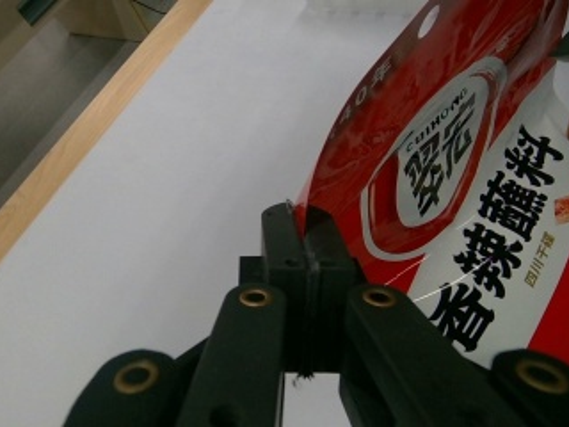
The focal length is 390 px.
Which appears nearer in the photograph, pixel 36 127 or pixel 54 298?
pixel 54 298

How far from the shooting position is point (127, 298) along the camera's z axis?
0.931 feet

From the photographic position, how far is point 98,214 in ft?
1.094

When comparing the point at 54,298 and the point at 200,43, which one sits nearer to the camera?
the point at 54,298

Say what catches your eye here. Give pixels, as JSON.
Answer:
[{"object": "packet", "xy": [482, 178]}]

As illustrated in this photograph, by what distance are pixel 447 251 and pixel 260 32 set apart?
1.070ft

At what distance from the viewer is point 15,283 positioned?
31.6 cm

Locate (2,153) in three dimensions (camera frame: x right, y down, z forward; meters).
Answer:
(-1.125, -0.239, 1.444)

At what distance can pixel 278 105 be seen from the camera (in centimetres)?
34.7

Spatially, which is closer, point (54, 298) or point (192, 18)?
point (54, 298)

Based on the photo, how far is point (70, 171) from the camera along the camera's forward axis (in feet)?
1.311

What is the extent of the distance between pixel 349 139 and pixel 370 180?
2.2cm

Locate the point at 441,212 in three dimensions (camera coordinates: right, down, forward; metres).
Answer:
(0.067, 0.000, 0.170)

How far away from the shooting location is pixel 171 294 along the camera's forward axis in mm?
277

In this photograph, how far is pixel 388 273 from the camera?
6.27 inches

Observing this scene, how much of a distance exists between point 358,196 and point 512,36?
8.9 cm

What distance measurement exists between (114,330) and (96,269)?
5.8 centimetres

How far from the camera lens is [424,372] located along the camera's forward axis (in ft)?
0.179
